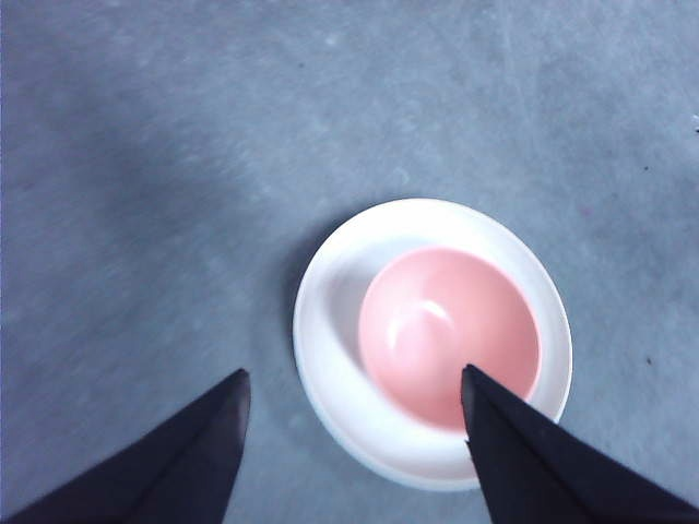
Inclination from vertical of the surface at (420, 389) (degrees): 39
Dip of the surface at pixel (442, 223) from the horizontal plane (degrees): 32
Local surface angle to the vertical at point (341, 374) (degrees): 70
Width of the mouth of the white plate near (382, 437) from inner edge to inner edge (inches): 7.4
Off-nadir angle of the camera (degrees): 22
